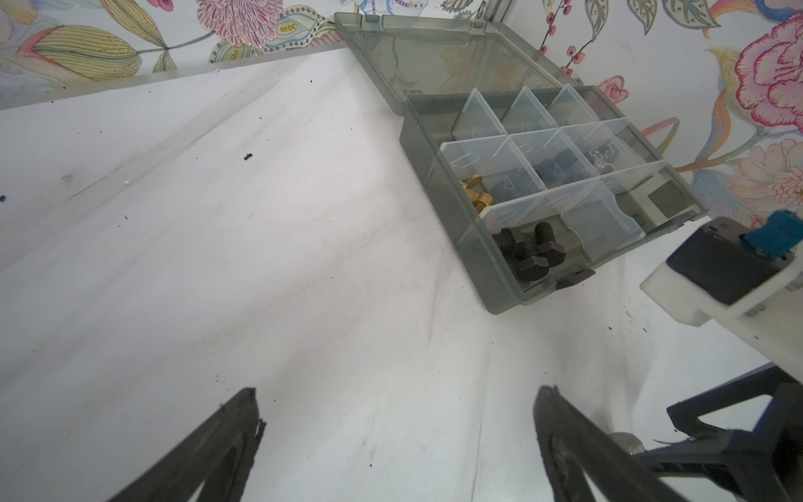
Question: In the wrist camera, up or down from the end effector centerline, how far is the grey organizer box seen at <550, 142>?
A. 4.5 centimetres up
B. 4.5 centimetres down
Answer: A.

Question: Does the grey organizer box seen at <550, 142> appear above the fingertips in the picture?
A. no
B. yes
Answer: B.

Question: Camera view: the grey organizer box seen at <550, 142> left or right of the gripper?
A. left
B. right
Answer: B.

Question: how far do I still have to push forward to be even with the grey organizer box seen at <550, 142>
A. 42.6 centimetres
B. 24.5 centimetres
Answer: B.

